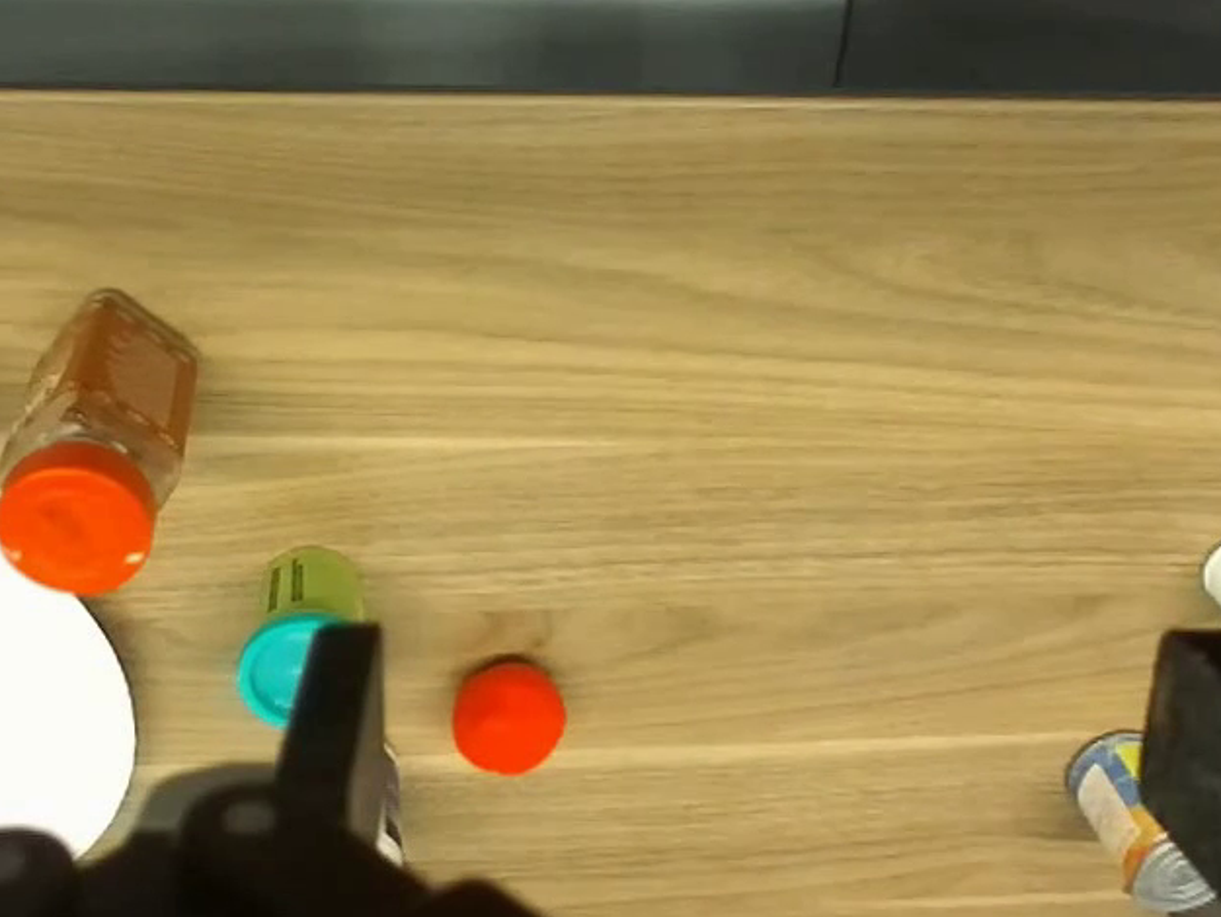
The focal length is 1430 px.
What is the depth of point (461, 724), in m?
0.56
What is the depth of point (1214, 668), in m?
0.14
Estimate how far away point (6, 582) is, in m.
0.51
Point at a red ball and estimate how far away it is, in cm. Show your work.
Location: (510, 718)
Edges: (509, 654), (509, 775)
Apparent size = 775 - 654 = 121 px
Actual size ≈ 4.7 cm
Depth = focal length × actual size / apparent size = 1430 × 4.7 / 121 = 55.5 cm
